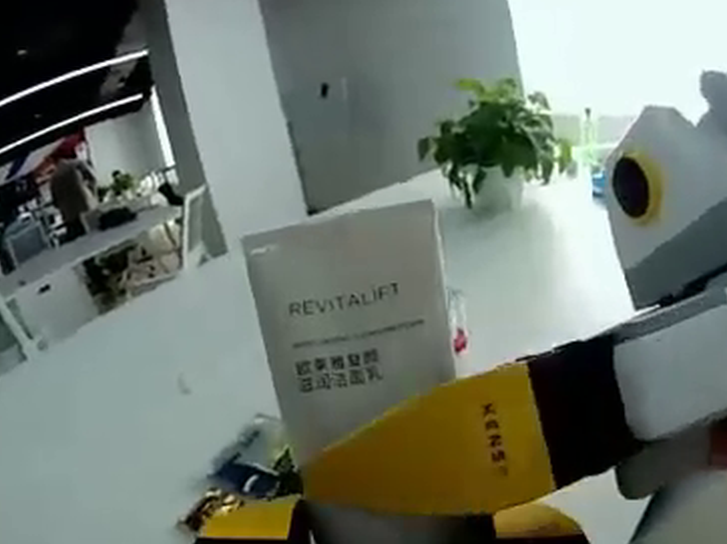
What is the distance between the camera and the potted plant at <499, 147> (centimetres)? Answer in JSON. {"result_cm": 97.4}
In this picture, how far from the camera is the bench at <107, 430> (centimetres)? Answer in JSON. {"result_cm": 53.2}
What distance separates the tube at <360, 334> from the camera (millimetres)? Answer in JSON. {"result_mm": 110}
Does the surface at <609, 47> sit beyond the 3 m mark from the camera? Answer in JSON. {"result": false}
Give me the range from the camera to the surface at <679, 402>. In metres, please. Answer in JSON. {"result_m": 0.068}
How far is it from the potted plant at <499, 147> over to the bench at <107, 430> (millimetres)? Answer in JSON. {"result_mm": 1005}
